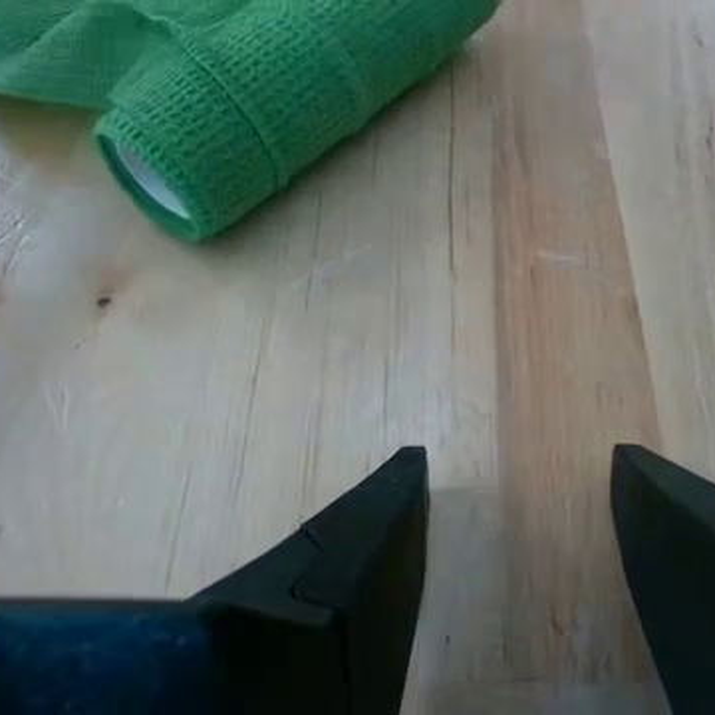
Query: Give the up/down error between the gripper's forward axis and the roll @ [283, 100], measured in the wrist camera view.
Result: up 6.1 centimeters
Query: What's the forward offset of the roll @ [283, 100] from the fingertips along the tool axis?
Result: 4.7 centimeters
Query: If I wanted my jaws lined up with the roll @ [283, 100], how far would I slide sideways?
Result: left 4.6 centimeters
